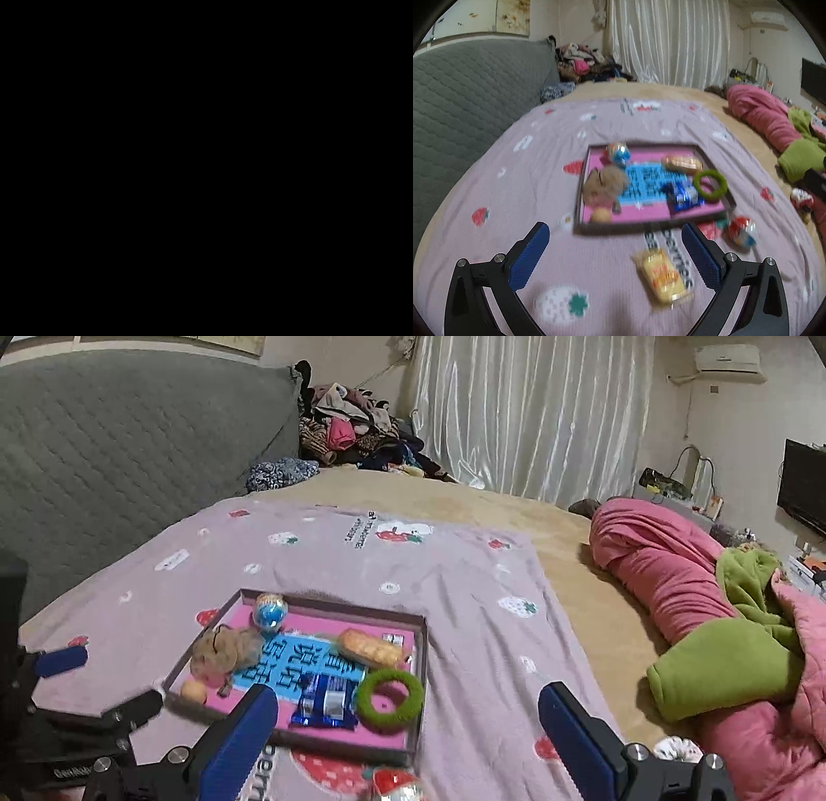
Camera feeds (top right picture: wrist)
Operator: gripper aperture needed for the bread packet at column 683, row 163? Use a full sentence.
Robot: To grasp the bread packet at column 683, row 163, the gripper must open about 4.0 cm.
Operator: distance from camera to the shallow tray at column 584, row 178? Use a full sentence.
Robot: As far as I can tell, the shallow tray at column 584, row 178 is 32.4 cm from the camera.
Operator: Distance between the yellow snack packet at column 662, row 276 and the red-and-silver foil egg at column 741, row 233 please
Use a full sentence.
Robot: The red-and-silver foil egg at column 741, row 233 lies at a distance from the yellow snack packet at column 662, row 276 of about 15.5 cm.
Operator: How far apart are the blue foil egg at column 618, row 152 and the walnut at column 600, row 215 in real space, point to point? Use a full sentence.
Robot: The distance from the blue foil egg at column 618, row 152 to the walnut at column 600, row 215 is 15.5 cm.
